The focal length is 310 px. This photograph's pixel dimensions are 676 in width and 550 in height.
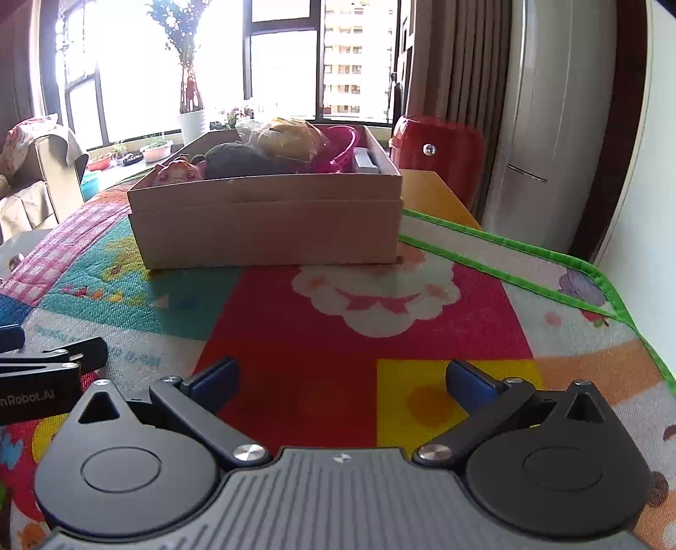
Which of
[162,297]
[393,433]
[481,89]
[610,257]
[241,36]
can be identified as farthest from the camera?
[241,36]

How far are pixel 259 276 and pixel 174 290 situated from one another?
0.205 ft

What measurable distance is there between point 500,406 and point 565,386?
0.112 m

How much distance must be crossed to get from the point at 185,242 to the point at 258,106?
295.5 centimetres

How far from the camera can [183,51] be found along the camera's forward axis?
1891mm

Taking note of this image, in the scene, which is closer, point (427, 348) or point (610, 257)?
point (427, 348)

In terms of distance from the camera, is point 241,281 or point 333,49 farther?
point 333,49

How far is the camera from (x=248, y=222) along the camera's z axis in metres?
0.198

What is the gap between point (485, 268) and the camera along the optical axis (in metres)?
0.224

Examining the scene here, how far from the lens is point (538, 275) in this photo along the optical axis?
0.726 ft

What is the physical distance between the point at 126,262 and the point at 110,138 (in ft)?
12.935

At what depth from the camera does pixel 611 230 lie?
0.545 m

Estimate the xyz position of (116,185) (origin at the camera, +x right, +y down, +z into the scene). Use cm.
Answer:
(-35.4, -15.7, 38.2)

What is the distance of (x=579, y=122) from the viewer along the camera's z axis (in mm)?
589

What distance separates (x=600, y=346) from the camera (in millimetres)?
159

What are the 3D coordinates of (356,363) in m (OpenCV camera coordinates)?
(0.007, 0.040, 0.159)

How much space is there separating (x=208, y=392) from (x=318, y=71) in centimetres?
291.4

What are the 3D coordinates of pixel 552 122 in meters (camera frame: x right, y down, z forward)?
(0.562, -0.438, 0.621)

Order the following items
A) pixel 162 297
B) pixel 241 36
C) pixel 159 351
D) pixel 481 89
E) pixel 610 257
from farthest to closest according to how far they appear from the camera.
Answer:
pixel 241 36 → pixel 481 89 → pixel 610 257 → pixel 162 297 → pixel 159 351

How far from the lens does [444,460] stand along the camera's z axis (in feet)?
0.180

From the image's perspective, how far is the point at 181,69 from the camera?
1.967 m

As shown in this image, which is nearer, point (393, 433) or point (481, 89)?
point (393, 433)

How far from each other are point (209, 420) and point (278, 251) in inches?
6.17
